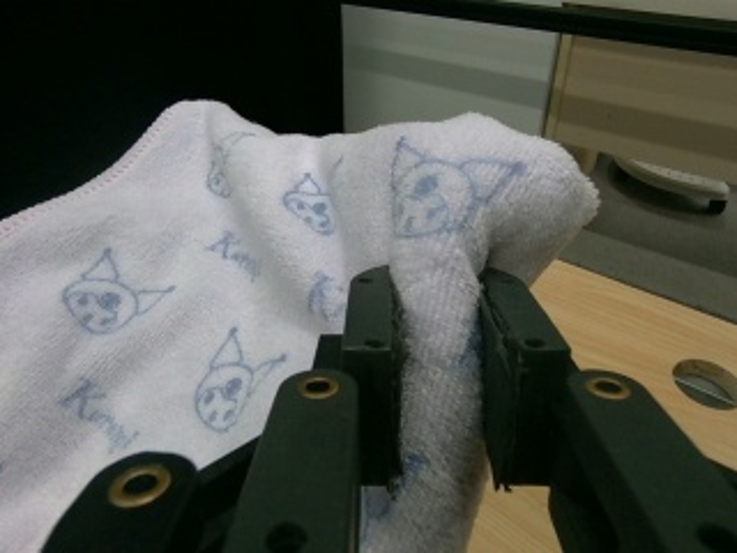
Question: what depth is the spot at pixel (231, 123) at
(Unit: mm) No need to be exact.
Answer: Approx. 181 mm

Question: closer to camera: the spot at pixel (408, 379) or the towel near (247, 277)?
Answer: The spot at pixel (408, 379)

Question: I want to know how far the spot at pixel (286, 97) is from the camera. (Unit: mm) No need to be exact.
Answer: Approx. 1400 mm

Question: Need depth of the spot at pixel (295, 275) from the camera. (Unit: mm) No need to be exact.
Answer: Approx. 127 mm

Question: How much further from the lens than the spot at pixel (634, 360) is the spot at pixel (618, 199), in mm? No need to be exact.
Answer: Approx. 1344 mm

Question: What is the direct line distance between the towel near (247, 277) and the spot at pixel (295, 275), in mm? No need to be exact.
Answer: Approx. 22 mm

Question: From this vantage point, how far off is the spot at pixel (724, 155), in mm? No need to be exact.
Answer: Approx. 1179 mm

